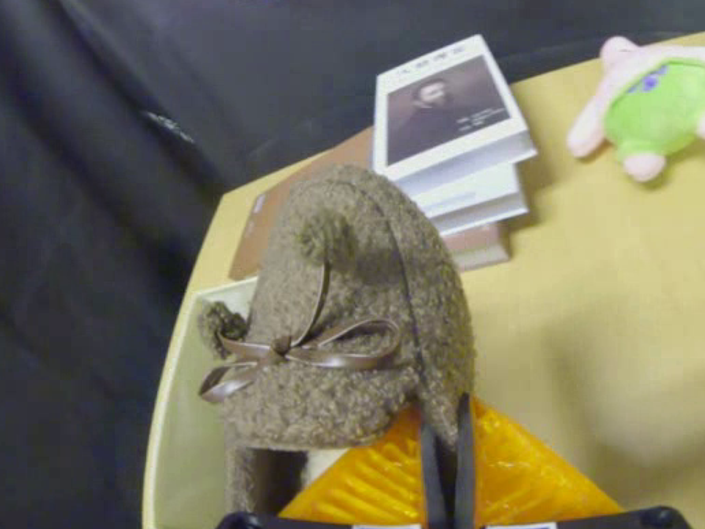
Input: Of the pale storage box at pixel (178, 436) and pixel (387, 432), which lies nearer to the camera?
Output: pixel (387, 432)
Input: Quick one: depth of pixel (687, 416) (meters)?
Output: 0.263
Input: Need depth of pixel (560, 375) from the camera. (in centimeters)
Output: 35.2
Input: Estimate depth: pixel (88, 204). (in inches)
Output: 31.0
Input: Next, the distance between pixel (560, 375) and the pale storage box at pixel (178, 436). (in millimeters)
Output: 350
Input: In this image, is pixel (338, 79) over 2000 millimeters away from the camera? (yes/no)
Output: No.
